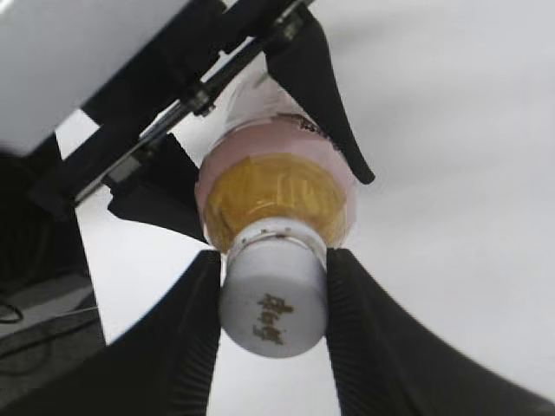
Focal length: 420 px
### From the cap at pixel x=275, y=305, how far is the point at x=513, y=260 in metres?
about 0.285 m

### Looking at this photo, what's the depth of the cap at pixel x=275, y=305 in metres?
about 0.108 m

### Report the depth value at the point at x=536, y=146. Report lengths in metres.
about 0.324 m

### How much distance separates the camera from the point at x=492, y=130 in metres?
about 0.323 m

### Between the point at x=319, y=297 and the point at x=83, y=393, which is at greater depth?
the point at x=319, y=297

